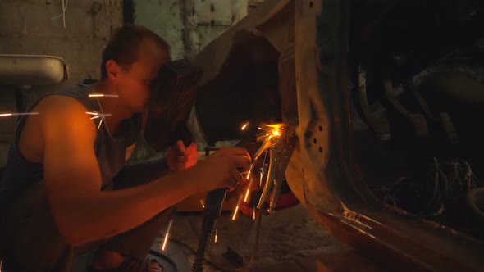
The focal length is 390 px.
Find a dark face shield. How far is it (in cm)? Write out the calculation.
Location: (172, 104)
Edge pixels: (158, 151), (184, 59)
Apparent size = sqrt((184 - 158)^2 + (151 - 59)^2) = 96 px
Physical size: about 31.0 cm
Depth = focal length * physical size / apparent size = 390 * 31.0 / 96 = 125.9 cm
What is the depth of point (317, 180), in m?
1.069
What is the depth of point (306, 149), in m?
1.099
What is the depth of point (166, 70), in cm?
119.3
